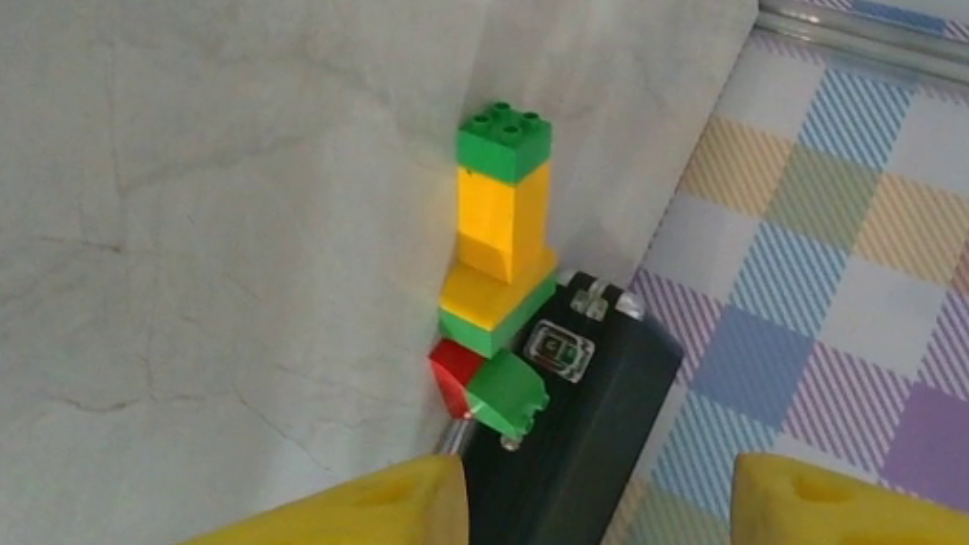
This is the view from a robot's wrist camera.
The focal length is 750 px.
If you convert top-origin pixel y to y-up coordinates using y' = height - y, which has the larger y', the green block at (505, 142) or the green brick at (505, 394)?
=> the green block
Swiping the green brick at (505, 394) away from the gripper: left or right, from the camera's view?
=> left
